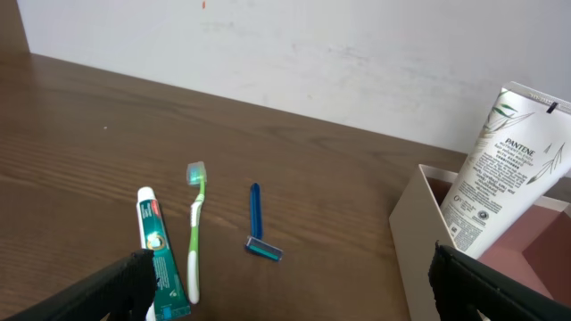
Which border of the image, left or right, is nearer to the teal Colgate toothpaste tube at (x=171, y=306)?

left

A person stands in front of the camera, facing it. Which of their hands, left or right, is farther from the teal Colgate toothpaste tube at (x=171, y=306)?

left

